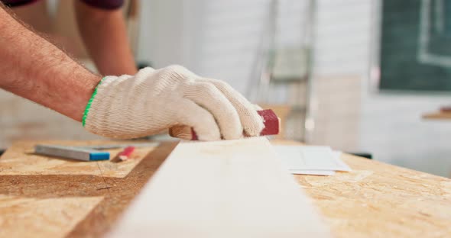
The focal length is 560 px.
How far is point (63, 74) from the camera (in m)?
0.727
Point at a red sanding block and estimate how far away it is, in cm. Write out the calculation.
Pixel: (264, 114)
Endpoints: (169, 133), (279, 122)
Apparent span = √((279 − 169)² + (133 − 122)²) = 111 px
Physical span ≈ 14.7 cm
Depth = focal length × physical span / apparent span = 560 × 14.7 / 111 = 74.2 cm
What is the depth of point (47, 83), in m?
0.724
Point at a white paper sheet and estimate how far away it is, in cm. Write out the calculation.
Pixel: (311, 159)
Endpoints: (277, 153), (350, 168)
Apparent span = √((350 − 277)² + (168 − 153)²) = 75 px
Physical span ≈ 11.3 cm
Depth = focal length × physical span / apparent span = 560 × 11.3 / 75 = 84.4 cm
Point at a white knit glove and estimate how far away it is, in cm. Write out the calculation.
Pixel: (169, 105)
Endpoints: (89, 102), (256, 111)
Apparent span = √((256 − 89)² + (111 − 102)²) = 167 px
Physical span ≈ 20.7 cm
Depth = focal length × physical span / apparent span = 560 × 20.7 / 167 = 69.4 cm
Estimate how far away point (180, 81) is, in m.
0.688
